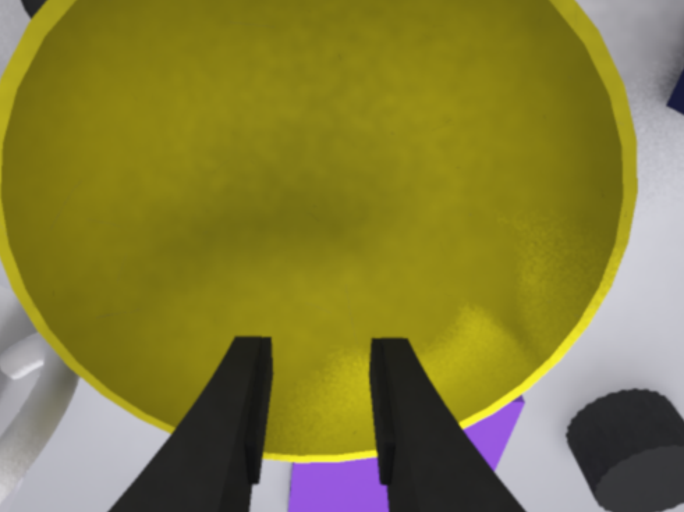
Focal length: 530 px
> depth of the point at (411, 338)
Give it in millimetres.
173
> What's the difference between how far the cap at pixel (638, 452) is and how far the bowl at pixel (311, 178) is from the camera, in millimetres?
38
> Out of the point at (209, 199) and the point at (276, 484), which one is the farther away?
point at (276, 484)
